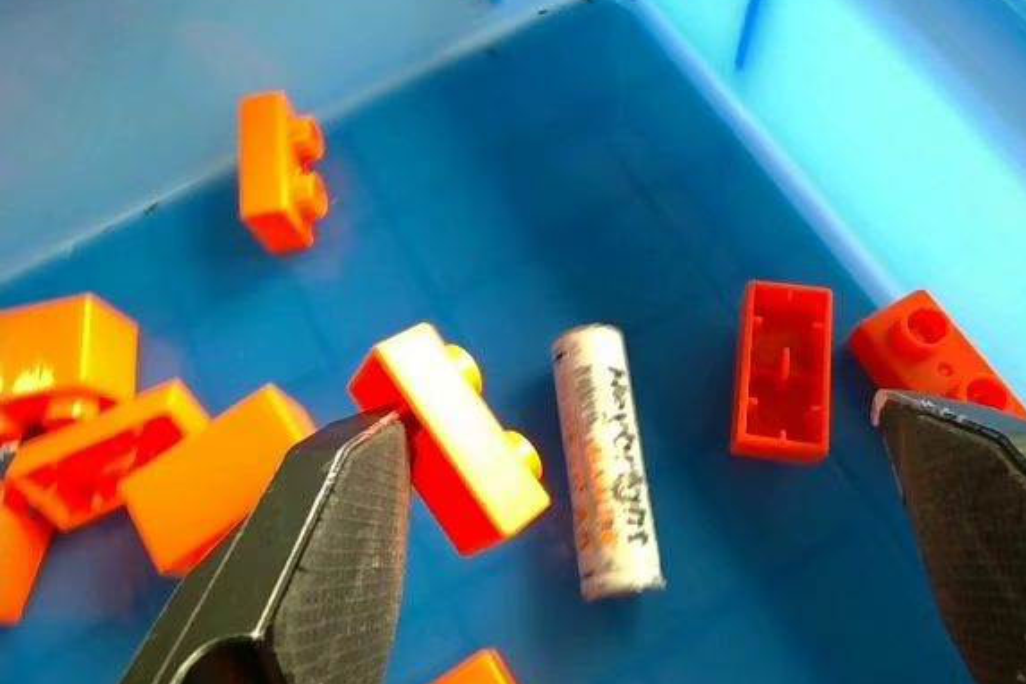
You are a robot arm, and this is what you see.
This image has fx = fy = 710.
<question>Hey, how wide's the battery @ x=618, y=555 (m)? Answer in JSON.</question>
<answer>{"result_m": 0.013}</answer>
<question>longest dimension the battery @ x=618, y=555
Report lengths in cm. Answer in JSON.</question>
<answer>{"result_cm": 4.9}</answer>
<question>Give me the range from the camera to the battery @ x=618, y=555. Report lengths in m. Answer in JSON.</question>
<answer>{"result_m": 0.116}</answer>
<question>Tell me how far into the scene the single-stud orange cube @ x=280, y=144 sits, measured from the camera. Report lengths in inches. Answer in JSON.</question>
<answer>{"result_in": 5.9}</answer>
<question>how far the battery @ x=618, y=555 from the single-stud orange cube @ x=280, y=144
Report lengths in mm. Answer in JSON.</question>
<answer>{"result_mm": 110}</answer>
